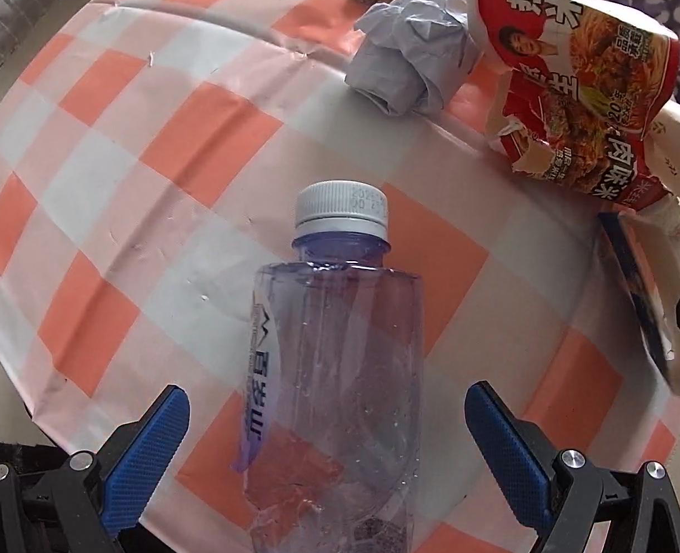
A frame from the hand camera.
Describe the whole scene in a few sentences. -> A clear, purple-tinted plastic bottle lies on an orange and white checked tablecloth, between the two open jaws of a gripper. Near the top are a crumpled ball of pale paper and red food packaging with Chinese text. Part of another dark-and-light item is visible at the right edge.
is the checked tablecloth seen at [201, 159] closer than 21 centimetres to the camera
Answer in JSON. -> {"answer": true}
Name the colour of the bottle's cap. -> White
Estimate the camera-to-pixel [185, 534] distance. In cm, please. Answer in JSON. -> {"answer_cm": 11.8}
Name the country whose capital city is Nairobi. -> Kenya
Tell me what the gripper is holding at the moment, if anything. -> Nothing; its jaws are open.
